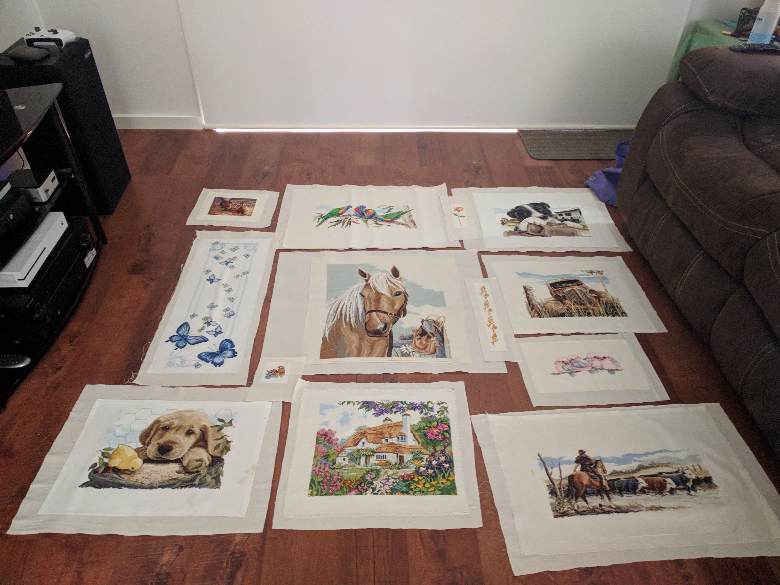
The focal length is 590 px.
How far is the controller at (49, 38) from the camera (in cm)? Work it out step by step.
Endpoints: (25, 34), (75, 40)
Physical size ~ 17.5 cm
Size in the image = sqrt((75 - 25)**2 + (40 - 34)**2) = 50 px
Distance from the camera = focal length * physical size / size in the image = 590 * 17.5 / 50 = 206.5 cm
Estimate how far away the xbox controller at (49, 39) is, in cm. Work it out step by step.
Endpoints: (25, 35), (74, 40)
Physical size ~ 17.4 cm
Size in the image = sqrt((74 - 25)**2 + (40 - 35)**2) = 49 px
Distance from the camera = focal length * physical size / size in the image = 590 * 17.4 / 49 = 209.5 cm
